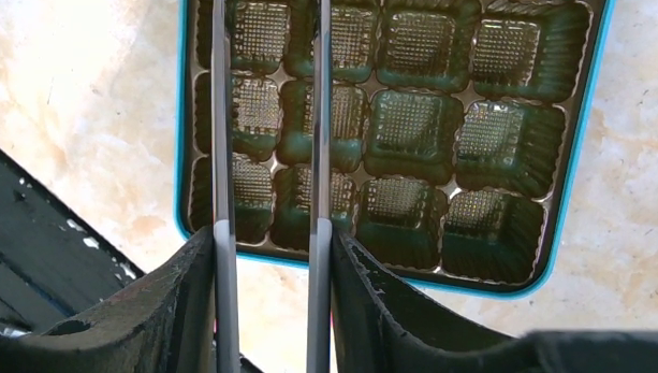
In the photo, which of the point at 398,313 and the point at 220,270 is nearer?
the point at 398,313

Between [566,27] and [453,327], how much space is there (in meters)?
0.19

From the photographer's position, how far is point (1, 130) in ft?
0.96

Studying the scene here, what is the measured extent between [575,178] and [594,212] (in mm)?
22

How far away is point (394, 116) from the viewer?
0.832 feet

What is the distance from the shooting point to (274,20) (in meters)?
0.25

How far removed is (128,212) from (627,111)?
0.977 ft

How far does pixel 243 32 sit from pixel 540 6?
0.488ft

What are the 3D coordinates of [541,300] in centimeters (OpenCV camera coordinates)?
(12.4, 6.7, 28.5)

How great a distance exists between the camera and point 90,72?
277 millimetres

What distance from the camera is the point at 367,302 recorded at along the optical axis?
0.09m

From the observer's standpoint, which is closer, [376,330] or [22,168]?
[376,330]

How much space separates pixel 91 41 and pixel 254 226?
0.16m

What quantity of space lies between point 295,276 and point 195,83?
139 mm

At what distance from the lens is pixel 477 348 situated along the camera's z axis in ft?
0.20

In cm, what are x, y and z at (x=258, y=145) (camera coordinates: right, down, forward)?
(-3.9, -2.2, 25.1)

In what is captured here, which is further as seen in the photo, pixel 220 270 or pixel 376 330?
pixel 220 270

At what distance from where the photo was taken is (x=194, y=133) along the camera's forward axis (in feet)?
0.74

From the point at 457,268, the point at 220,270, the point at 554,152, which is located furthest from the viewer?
the point at 457,268

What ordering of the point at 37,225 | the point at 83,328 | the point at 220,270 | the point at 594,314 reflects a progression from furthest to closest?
the point at 37,225 → the point at 594,314 → the point at 220,270 → the point at 83,328

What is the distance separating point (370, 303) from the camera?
0.09 metres

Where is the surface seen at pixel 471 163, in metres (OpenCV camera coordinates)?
(0.076, -0.012, 0.257)

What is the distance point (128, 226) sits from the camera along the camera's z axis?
302mm
